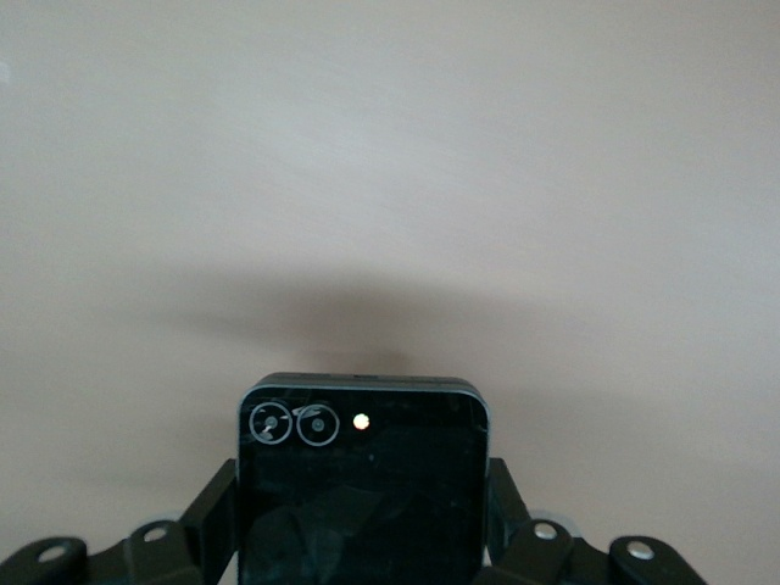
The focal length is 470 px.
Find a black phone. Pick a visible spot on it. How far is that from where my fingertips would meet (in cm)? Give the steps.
Where the fingertips would meet: pixel (364, 476), depth ~ 16.4 cm
Black phone: pixel (361, 474), depth ~ 13.4 cm
Ahead = object depth - fingertip depth = 13.4 - 16.4 = -3.0 cm
Right of the fingertips ~ 0.1 cm
Down from the fingertips ~ -1.2 cm
Distance = sqrt(ahead**2 + right**2 + down**2) = sqrt((-3.0)**2 + 0.1**2 + (-1.2)**2) = 3.2 cm
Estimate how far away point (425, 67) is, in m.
0.215
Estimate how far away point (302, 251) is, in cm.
22.4
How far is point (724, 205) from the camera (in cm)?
23.3
